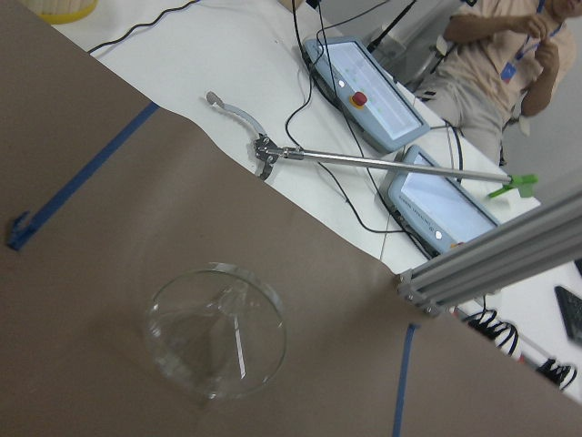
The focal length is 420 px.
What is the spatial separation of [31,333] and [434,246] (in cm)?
64.1

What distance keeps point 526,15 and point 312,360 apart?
175.5cm

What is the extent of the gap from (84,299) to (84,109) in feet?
0.638

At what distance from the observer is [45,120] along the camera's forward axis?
0.390m

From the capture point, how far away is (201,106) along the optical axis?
2.145 feet

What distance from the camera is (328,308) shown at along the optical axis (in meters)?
0.466

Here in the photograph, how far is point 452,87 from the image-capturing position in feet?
5.612

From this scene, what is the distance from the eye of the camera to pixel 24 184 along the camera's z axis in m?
0.353

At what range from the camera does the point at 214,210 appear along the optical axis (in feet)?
1.455

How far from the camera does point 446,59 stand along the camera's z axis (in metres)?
1.800

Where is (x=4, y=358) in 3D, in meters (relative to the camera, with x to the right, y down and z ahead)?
(-0.199, 0.095, 0.291)

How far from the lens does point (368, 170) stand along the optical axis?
0.812m

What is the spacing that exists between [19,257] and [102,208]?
0.255 feet

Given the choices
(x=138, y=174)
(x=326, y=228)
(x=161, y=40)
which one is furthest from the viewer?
(x=161, y=40)

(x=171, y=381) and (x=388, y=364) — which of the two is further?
(x=388, y=364)

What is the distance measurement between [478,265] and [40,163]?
44.0 centimetres

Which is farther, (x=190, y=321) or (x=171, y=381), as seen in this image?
(x=190, y=321)

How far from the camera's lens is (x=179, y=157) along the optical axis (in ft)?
1.480

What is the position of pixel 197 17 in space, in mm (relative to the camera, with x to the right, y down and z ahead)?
(-167, -362, 754)

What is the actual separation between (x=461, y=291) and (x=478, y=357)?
136 mm

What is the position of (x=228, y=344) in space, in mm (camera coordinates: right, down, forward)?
(-57, 112, 384)

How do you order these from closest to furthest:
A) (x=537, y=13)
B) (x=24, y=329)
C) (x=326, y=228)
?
(x=24, y=329) → (x=326, y=228) → (x=537, y=13)

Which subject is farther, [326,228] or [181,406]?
[326,228]
